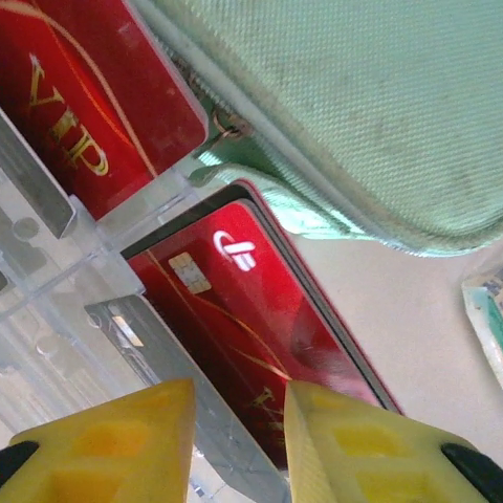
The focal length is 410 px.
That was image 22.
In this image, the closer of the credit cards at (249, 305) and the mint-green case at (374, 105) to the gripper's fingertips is the credit cards.
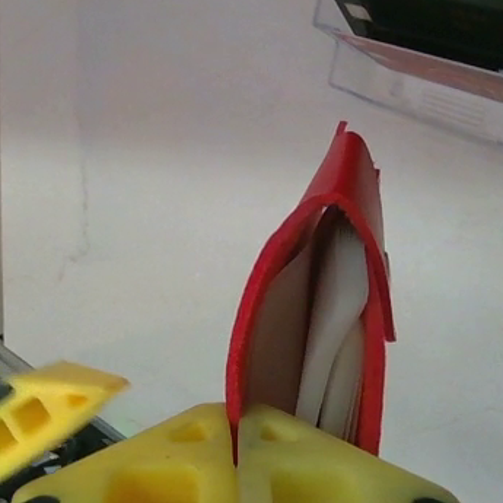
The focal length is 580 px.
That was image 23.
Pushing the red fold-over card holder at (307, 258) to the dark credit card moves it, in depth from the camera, farther
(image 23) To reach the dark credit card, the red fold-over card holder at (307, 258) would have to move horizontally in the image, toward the right.
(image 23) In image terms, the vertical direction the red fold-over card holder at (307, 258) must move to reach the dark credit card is up.
